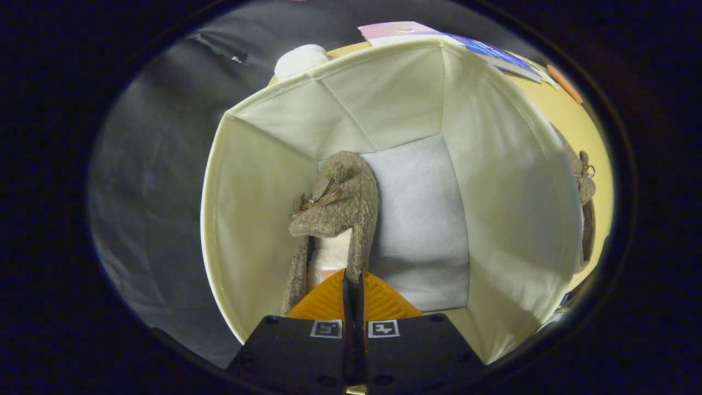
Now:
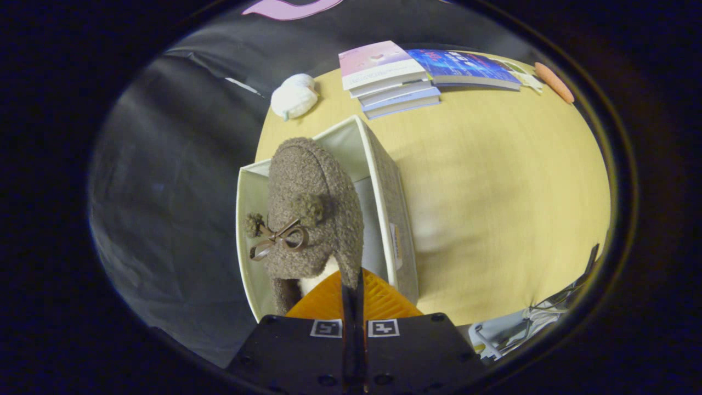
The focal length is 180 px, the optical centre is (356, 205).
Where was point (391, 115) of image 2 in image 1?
hidden
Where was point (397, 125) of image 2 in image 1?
hidden
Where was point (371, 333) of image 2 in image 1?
on the gripper
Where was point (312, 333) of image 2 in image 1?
on the gripper
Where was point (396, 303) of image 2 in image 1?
on the gripper
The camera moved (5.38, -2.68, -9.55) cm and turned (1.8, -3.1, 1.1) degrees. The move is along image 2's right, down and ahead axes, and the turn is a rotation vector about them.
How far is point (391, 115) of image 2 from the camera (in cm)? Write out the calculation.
Match in image 1: hidden, so can't triangulate
Depth by eye: about 32.8 cm
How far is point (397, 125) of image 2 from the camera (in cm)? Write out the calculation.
Match in image 1: hidden, so can't triangulate
Depth by eye: about 32.1 cm
